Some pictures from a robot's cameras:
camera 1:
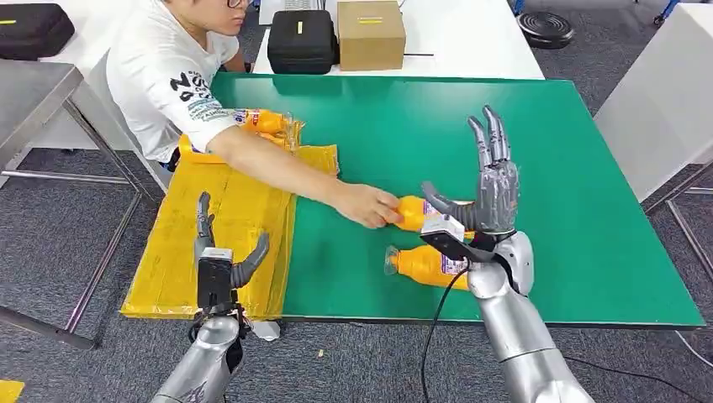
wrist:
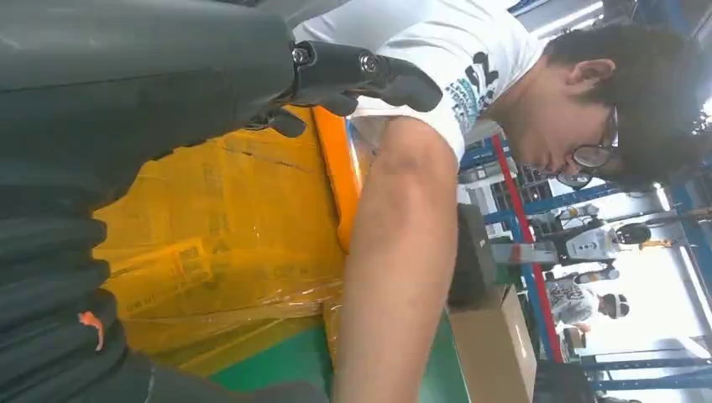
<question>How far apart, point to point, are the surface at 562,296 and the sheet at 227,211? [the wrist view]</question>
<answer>Approximately 324.0 cm</answer>
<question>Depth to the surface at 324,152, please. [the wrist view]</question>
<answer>Approximately 47.8 cm</answer>
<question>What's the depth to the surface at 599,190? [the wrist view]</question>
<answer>Approximately 206.3 cm</answer>
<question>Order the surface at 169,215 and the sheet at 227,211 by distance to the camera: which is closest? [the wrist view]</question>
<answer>The surface at 169,215</answer>
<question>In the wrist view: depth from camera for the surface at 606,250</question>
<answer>Approximately 269.0 cm</answer>
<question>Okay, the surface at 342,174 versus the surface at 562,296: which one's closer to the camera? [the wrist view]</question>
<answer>The surface at 342,174</answer>
